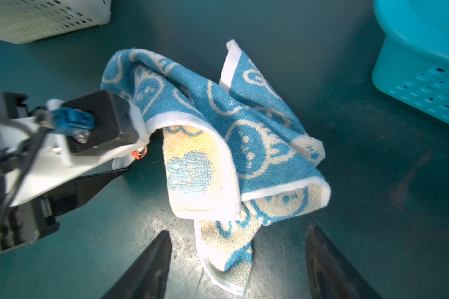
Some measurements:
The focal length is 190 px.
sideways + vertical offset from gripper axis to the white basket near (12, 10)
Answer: 0.269 m left, then 0.113 m up
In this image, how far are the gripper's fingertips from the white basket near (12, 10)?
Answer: 0.363 m
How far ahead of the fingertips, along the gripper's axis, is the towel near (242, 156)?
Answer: 0.083 m
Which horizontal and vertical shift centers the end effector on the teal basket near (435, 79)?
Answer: 0.144 m right, then 0.062 m up
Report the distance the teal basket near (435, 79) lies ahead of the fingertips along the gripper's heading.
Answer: 0.068 m
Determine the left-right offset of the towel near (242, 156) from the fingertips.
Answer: 0.014 m right
